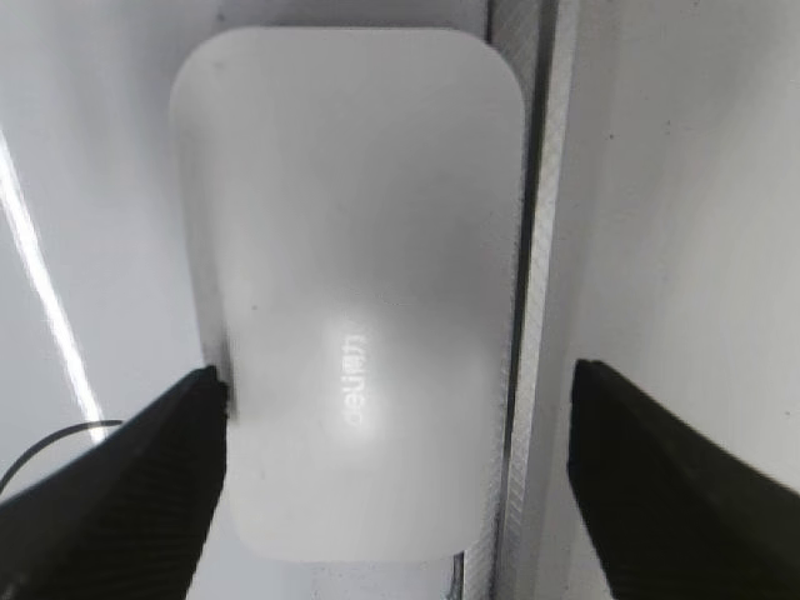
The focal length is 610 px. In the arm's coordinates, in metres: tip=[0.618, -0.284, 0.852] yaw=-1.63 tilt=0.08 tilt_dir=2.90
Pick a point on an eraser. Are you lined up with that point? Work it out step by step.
Eraser: pixel (356, 301)
Where the gripper would land: (396, 375)
Offset right in the image ≈ -0.009 m
Offset up in the image ≈ 0.017 m
Image right, in the arm's axes = (cos(yaw), sin(yaw)) = (cos(-1.63), sin(-1.63)) = (-0.059, -0.998)
Image up, in the arm's axes = (-sin(yaw), cos(yaw)) = (0.998, -0.059)
Move = offset right · image right + offset up · image up = -0.009 · (-0.059, -0.998) + 0.017 · (0.998, -0.059) = (0.017, 0.008) m
Goal = tip + move = (0.618, -0.284) + (0.017, 0.008) = (0.635, -0.276) m
Length of the move = √(0.017² + 0.008²) = 0.019 m
Lined up (within 0.02 m)? 0.019 < 0.02, so yes
